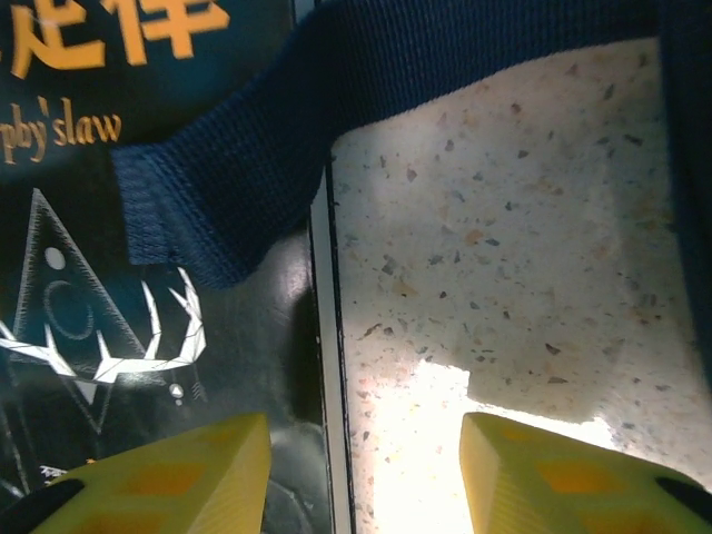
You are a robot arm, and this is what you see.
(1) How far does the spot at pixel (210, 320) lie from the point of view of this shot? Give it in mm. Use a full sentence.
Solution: The estimated depth of the spot at pixel (210, 320) from the camera is 104 mm.
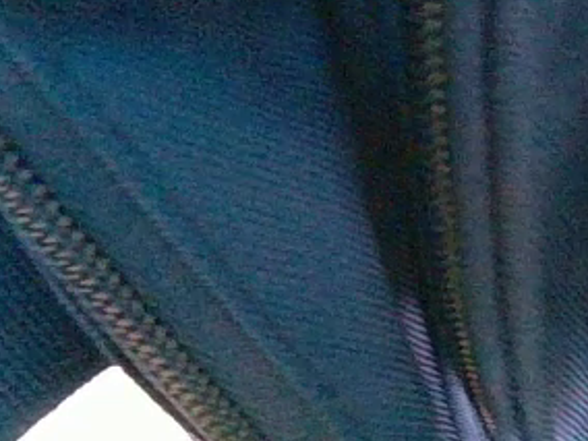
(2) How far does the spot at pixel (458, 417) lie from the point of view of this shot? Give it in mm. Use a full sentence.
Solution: The estimated depth of the spot at pixel (458, 417) from the camera is 92 mm.
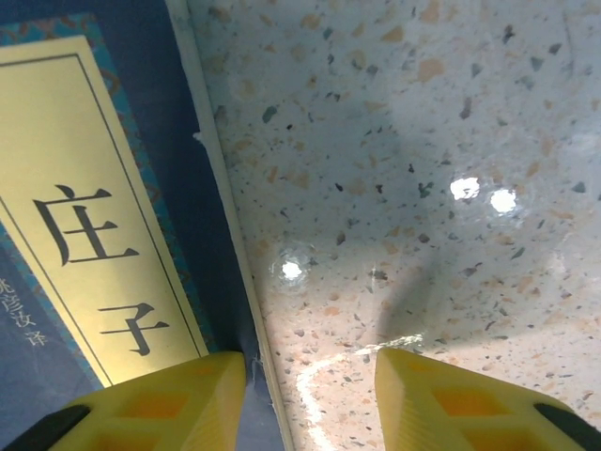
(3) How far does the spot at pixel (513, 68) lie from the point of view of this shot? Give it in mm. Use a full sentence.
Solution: The estimated depth of the spot at pixel (513, 68) from the camera is 63 mm.
